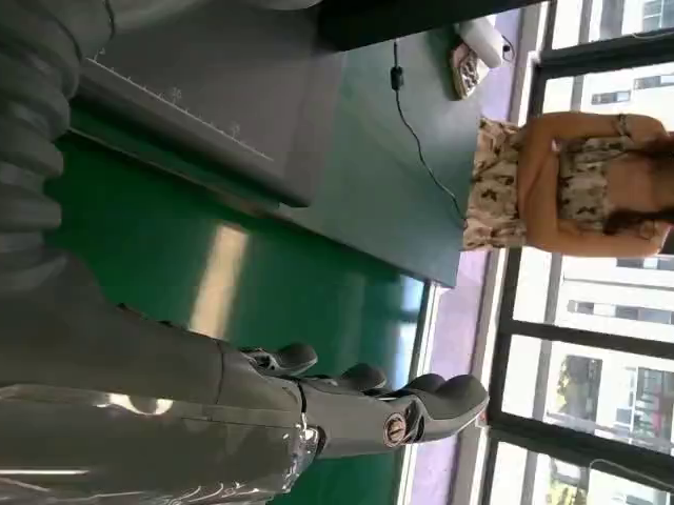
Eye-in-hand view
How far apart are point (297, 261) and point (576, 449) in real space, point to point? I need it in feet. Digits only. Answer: 8.3
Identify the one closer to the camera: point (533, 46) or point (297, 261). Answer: point (297, 261)
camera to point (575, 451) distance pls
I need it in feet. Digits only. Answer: 7.7
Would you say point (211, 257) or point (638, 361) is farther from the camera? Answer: point (638, 361)
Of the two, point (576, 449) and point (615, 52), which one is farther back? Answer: point (615, 52)
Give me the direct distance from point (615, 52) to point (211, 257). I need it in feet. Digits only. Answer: 11.0
